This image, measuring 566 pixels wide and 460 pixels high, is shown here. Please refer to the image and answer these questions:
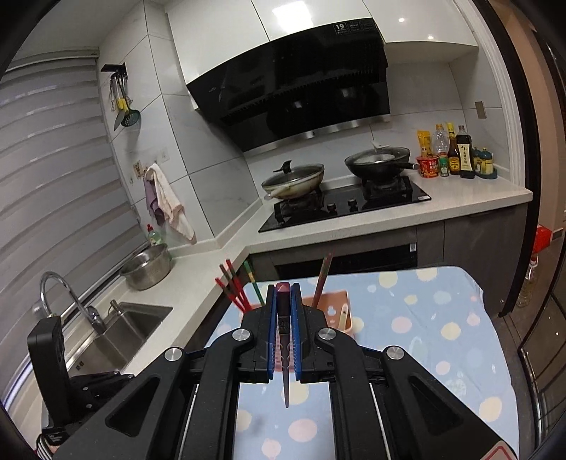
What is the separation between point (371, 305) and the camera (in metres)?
0.472

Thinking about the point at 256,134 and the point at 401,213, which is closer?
the point at 401,213

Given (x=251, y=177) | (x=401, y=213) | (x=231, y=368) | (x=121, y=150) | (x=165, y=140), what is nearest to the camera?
(x=231, y=368)

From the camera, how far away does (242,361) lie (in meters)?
0.070

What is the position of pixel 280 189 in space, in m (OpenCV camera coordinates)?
(-0.016, -0.212, 0.954)

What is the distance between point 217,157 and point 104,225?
68.7cm

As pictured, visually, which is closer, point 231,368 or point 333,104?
point 231,368

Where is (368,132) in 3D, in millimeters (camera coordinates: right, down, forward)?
(477, -598, 1074)

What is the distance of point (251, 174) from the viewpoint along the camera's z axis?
136.8 cm

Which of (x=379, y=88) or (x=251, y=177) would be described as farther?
(x=251, y=177)

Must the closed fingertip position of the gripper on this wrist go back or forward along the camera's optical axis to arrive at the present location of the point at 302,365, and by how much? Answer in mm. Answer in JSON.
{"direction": "back", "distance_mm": 62}

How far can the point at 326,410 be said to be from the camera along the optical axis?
282mm

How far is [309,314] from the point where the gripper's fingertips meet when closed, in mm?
35

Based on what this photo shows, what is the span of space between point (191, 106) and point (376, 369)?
116.3cm

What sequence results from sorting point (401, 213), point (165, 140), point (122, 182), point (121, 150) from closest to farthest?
point (401, 213)
point (165, 140)
point (121, 150)
point (122, 182)

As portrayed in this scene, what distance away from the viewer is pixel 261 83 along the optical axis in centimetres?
78.4

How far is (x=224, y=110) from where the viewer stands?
0.899 m

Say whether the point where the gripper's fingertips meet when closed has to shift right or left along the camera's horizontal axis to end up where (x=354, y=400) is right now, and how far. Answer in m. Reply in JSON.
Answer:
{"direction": "right", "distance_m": 0.019}

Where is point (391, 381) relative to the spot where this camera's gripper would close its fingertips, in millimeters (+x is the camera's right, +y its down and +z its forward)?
(34, 10, -75)

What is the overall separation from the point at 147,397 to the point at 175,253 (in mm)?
1110

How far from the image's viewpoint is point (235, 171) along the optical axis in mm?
1187

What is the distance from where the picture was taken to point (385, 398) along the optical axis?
0.054 meters

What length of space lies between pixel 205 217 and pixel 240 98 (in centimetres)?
57.3

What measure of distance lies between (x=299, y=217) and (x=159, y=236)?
715 millimetres

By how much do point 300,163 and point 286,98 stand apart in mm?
436

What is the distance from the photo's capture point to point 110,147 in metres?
0.842

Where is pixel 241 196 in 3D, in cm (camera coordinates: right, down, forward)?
(-24.4, -23.6, 120.9)
